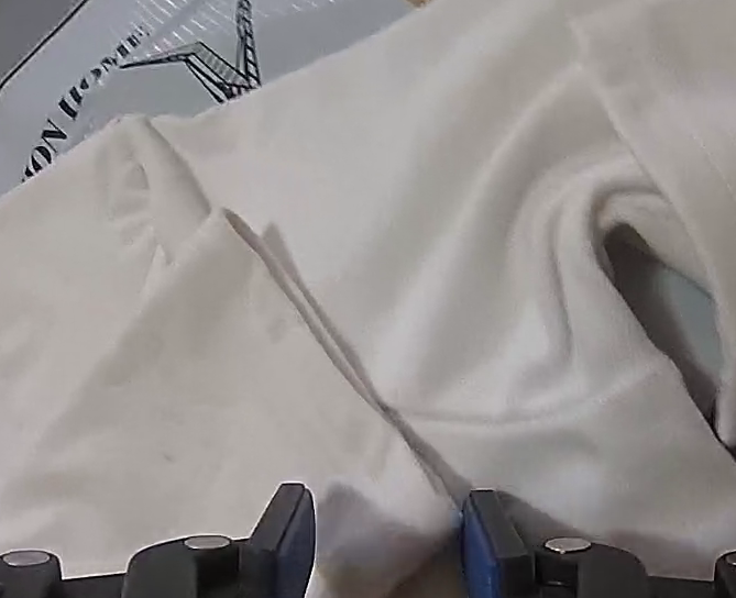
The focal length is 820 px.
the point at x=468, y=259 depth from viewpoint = 7.2 inches
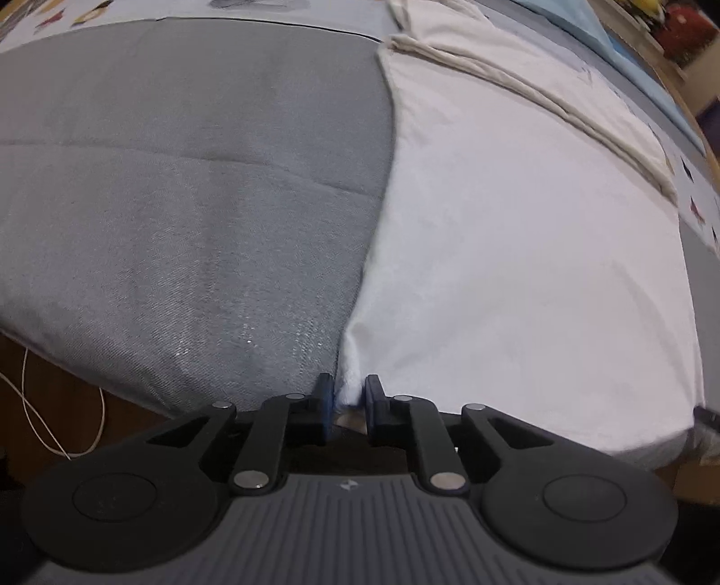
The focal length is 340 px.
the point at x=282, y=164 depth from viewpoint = 7.9 inches
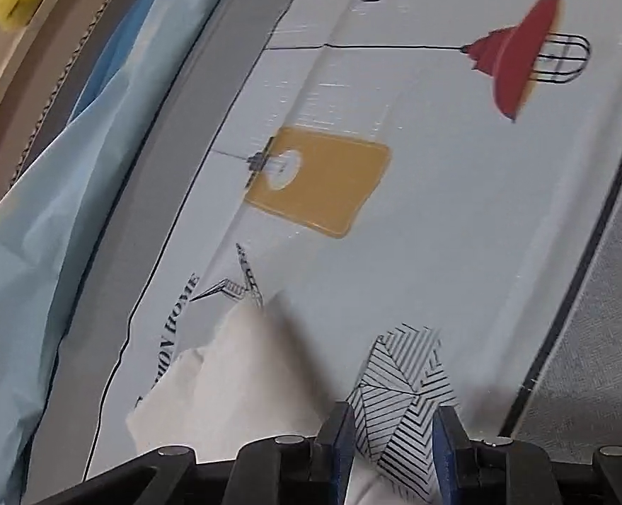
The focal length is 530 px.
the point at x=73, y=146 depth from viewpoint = 23.0 inches
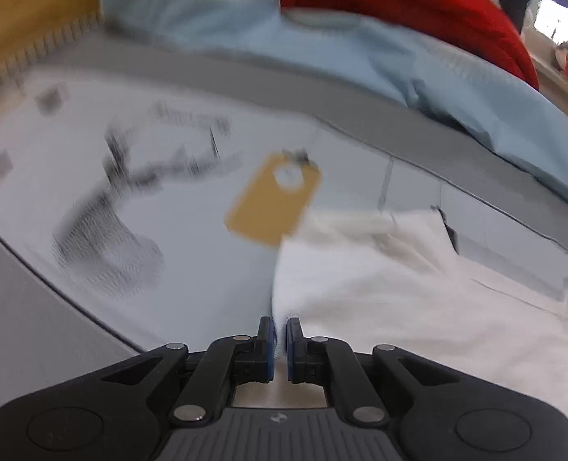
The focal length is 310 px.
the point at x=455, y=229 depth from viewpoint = 12.1 inches
